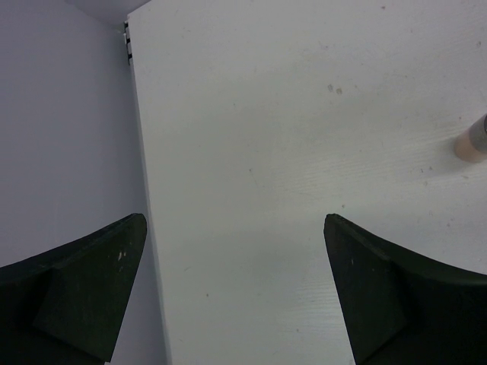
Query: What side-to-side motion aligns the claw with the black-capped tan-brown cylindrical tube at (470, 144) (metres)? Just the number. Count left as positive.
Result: -0.184
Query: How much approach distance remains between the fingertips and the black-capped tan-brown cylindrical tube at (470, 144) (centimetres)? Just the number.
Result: 9.0
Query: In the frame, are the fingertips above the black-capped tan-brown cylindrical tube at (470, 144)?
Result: no
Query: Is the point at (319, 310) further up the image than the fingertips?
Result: no
